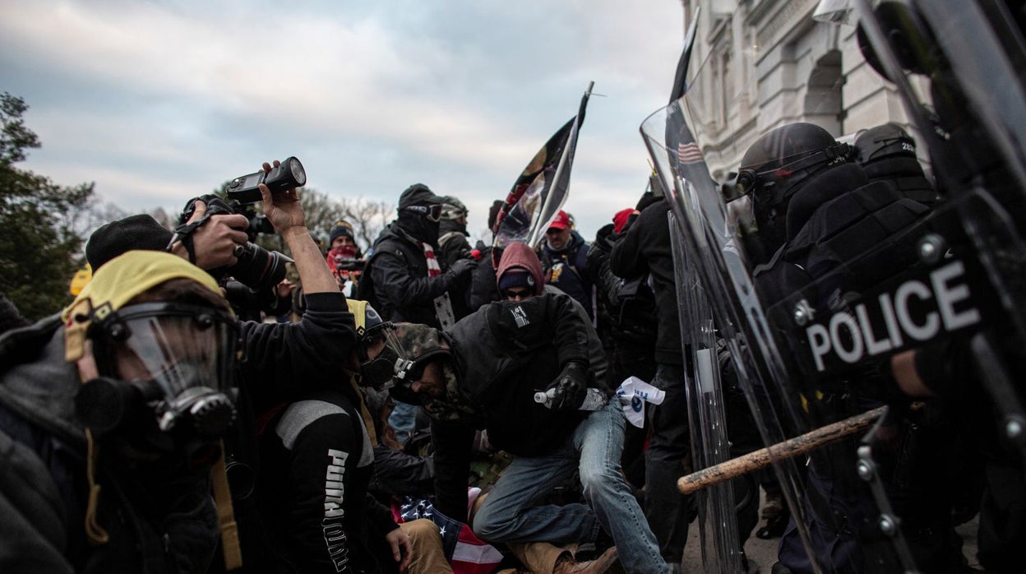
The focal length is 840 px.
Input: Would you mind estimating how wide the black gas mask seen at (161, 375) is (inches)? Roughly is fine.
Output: About 8 in.
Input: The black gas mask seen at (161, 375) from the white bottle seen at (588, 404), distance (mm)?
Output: About 1483 mm.
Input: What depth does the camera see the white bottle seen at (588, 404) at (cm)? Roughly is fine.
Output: About 239 cm.
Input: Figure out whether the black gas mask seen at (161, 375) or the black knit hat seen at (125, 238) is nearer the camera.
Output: The black gas mask.
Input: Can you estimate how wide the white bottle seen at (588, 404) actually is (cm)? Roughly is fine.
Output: About 7 cm.
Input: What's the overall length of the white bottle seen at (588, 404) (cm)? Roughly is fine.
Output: About 21 cm.
